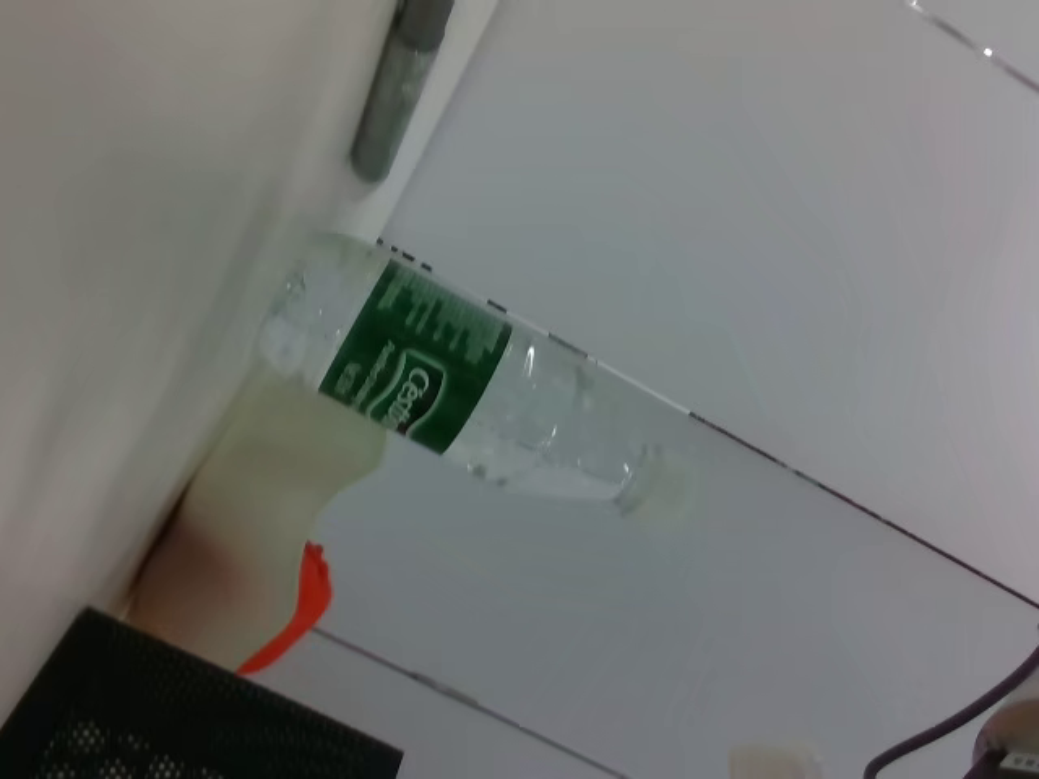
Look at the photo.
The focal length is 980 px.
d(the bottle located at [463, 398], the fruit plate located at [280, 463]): 8.2cm.
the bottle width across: 5.9cm.
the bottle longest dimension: 16.9cm.
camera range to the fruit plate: 38.4cm.
